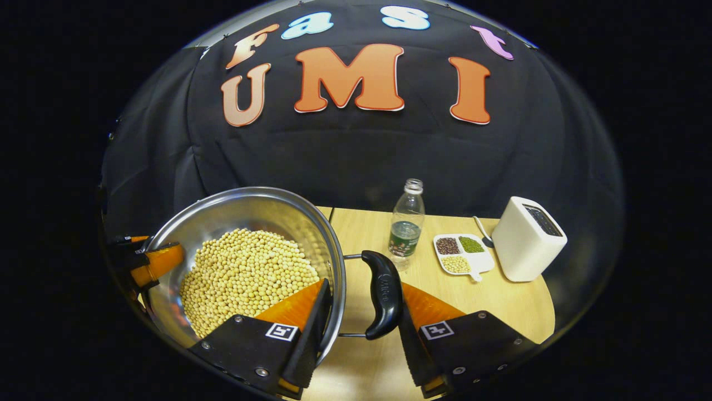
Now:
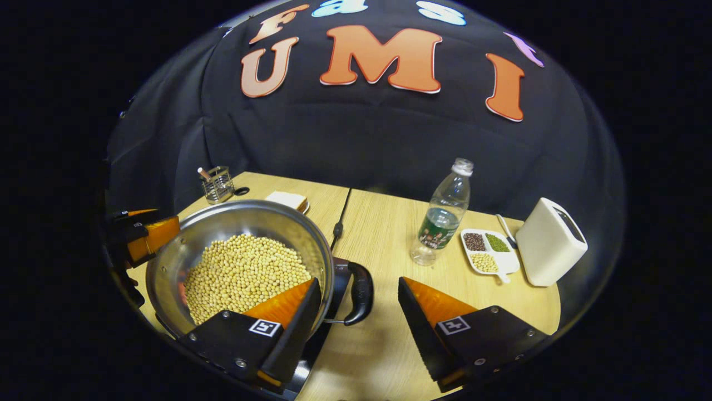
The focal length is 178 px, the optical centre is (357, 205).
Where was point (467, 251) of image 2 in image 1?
[439, 255]
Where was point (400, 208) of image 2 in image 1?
[378, 221]
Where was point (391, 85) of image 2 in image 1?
[359, 107]
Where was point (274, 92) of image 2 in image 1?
[255, 121]
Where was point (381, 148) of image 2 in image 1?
[356, 168]
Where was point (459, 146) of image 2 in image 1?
[428, 157]
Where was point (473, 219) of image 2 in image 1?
[447, 224]
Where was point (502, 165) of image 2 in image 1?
[475, 169]
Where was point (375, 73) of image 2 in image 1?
[342, 97]
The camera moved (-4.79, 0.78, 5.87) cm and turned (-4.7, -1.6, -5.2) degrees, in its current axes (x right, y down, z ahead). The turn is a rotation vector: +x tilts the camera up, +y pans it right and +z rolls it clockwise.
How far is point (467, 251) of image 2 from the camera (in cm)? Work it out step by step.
Match in image 1: (439, 255)
Lens distortion: too large to triangulate
Depth ≈ 34.0 cm
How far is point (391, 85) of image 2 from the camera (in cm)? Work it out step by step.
Match in image 1: (359, 107)
Lens distortion: too large to triangulate
Depth ≈ 39.3 cm
